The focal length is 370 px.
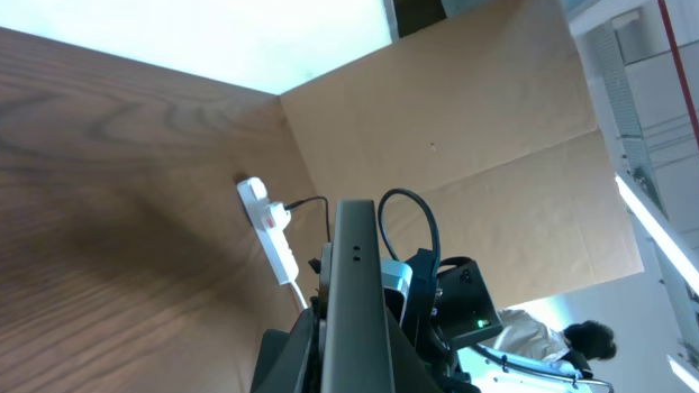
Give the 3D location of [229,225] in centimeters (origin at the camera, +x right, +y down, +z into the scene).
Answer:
(-19.7, 4.7, 60.4)

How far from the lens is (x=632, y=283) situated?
3.353 meters

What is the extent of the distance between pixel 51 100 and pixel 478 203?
3.018ft

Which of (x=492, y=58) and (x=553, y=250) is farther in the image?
(x=553, y=250)

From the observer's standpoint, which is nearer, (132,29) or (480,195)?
(132,29)

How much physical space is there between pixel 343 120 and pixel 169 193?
0.620 metres

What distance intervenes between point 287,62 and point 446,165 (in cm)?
49.5

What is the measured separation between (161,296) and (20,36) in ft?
0.986

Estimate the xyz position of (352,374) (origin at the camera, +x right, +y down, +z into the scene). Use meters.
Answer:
(0.000, 0.030, 0.062)

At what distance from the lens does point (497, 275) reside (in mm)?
1026

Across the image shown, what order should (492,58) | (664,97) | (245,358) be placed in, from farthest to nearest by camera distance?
(664,97), (492,58), (245,358)

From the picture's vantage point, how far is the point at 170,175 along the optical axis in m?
0.506

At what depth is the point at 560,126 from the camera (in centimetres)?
92.3

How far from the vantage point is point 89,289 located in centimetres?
34.3

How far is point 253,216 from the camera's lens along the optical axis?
66.4 centimetres

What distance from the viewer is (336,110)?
1028 mm

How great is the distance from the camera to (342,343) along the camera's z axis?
0.238 ft

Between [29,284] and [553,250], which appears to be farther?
[553,250]

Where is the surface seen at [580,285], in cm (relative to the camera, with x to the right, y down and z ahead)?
(63.8, 24.7, 98.8)

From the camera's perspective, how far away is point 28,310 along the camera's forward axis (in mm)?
291

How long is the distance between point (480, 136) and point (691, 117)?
284.4 cm

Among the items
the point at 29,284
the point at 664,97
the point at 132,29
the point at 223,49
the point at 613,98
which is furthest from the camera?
the point at 613,98

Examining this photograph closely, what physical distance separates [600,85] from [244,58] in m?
3.444
